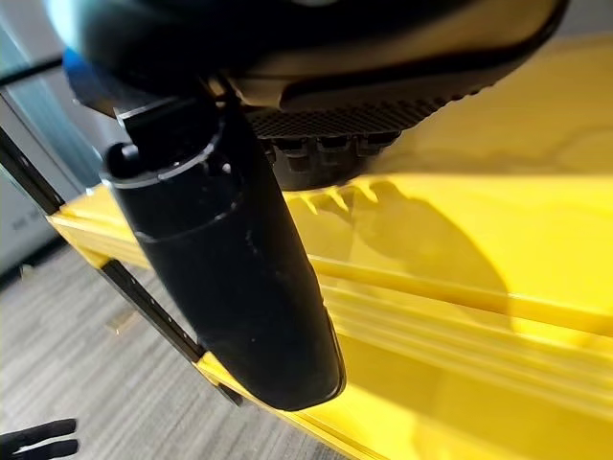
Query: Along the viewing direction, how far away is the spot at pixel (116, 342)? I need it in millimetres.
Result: 1154 millimetres
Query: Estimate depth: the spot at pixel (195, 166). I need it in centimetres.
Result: 5.2 centimetres
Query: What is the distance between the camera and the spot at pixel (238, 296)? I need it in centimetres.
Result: 6.4 centimetres
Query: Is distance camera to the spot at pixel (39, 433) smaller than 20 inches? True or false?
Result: true
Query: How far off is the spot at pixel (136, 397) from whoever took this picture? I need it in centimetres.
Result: 90.5 centimetres
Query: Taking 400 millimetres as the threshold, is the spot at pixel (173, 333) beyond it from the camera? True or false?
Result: true
